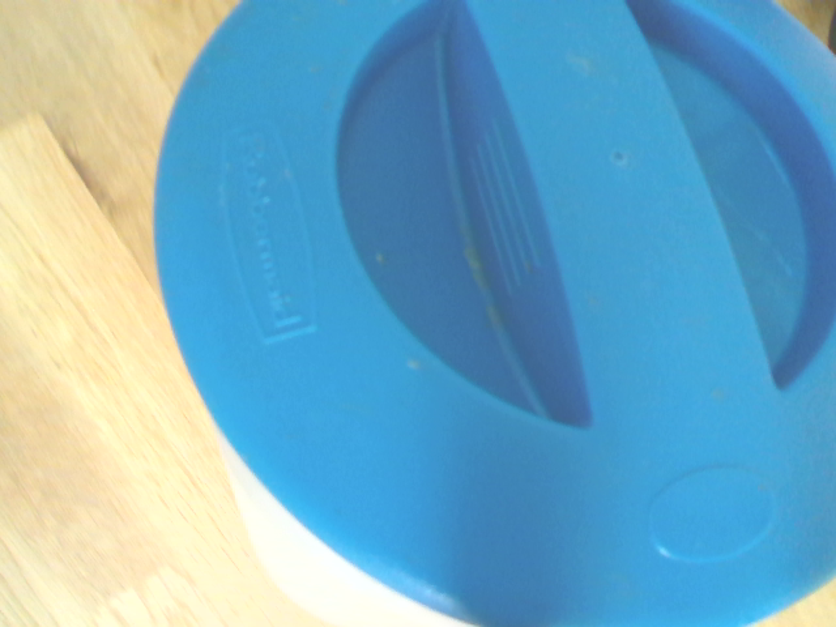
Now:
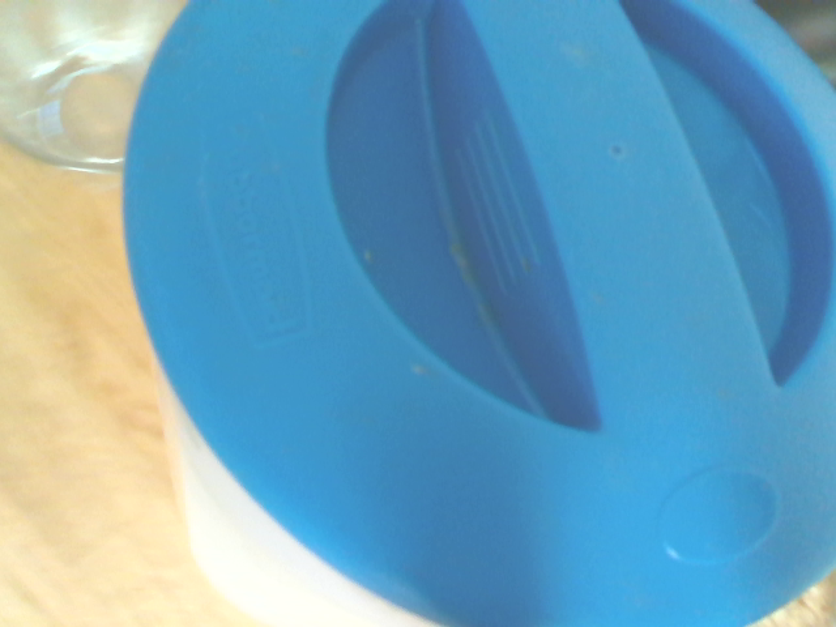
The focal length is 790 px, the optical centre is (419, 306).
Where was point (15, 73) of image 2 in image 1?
out of view
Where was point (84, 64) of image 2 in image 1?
out of view
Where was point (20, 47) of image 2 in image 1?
out of view
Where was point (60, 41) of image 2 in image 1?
out of view
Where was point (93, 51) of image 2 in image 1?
out of view
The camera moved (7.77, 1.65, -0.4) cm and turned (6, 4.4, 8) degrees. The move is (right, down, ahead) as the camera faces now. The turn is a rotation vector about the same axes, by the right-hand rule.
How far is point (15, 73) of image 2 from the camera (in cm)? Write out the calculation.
Same point in image 1: out of view, so can't triangulate
Estimated depth ≈ 34.9 cm
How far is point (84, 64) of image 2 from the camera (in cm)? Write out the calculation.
Same point in image 1: out of view, so can't triangulate
Estimated depth ≈ 35.9 cm
